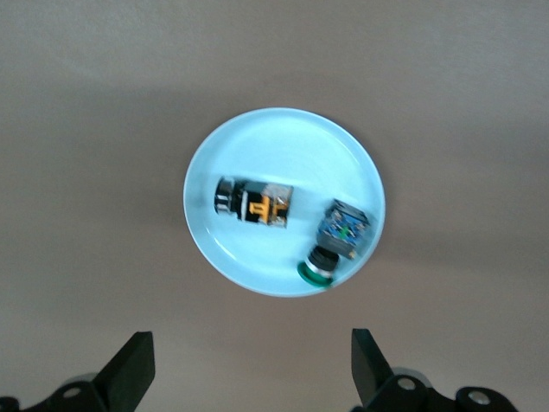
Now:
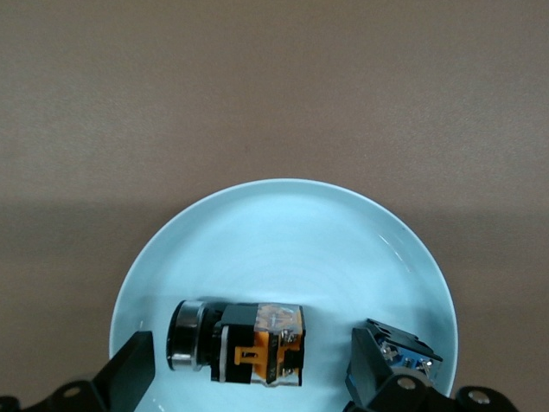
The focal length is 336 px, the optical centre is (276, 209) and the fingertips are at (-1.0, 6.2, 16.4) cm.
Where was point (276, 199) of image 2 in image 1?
[281, 119]
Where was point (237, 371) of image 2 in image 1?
[251, 216]
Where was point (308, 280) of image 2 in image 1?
[298, 171]
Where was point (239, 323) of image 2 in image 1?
[253, 191]
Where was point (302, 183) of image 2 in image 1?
[298, 112]
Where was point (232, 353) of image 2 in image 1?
[248, 206]
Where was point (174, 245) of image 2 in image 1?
[218, 143]
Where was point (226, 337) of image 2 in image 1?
[245, 198]
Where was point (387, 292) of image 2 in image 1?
[348, 183]
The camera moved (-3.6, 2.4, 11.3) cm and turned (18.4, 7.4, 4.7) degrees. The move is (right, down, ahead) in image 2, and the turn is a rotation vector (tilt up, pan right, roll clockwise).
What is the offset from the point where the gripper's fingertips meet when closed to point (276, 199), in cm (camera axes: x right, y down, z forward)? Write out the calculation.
Match in image 1: (281, 119)
Lens distortion: small
With the camera's turn undone = (281, 119) rotated by (-18.4, -7.4, -4.7) degrees = (235, 230)
Disparity in x = 235 - 276 = -41 px
Pixels from centre = 235 - 276 = -41 px
Depth = (focal length * move right - pixels from centre * move ahead) / disparity = (336 * (-3.6) - (-41) * 11.3) / (-41) = (-1209.6 - (-463.3)) / (-41) = -746.3 / (-41) = 18.2 cm
Right of the camera = (x - centre x) * depth / focal length = (276 - 276) * 18.2 / 336 = 0.0 cm
Down from the camera = (y - centre y) * depth / focal length = (199 - 209) * 18.2 / 336 = -0.5 cm
From the fingertips = (right, down, depth) - fingertips = (0.0, -0.5, 18.2) - (-1.0, 6.2, 16.4) = (1.0, -6.7, 1.8) cm
Between the fingers? no
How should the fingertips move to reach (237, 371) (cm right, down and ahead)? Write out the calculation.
Match in image 1: (251, 216)
Lens distortion: small
With the camera's turn undone = (251, 216) rotated by (-18.4, -7.4, -4.7) degrees = (209, 334)
Disparity in y = 334 - 371 = -37 px
Pixels from centre = 334 - 209 = 125 px
Depth = (focal length * move down - pixels from centre * move ahead) / disparity = (336 * 2.4 - 125 * 11.3) / (-37) = (806.4 - 1412.5) / (-37) = -606.1 / (-37) = 16.4 cm
Right of the camera = (x - centre x) * depth / focal length = (237 - 276) * 16.4 / 336 = -1.9 cm
Down from the camera = (y - centre y) * depth / focal length = (371 - 209) * 16.4 / 336 = 7.9 cm
From the fingertips = (right, down, depth) - fingertips = (-1.9, 7.9, 16.4) - (-1.0, 6.2, 16.4) = (-0.9, 1.7, 0.0) cm
Between the fingers? maybe
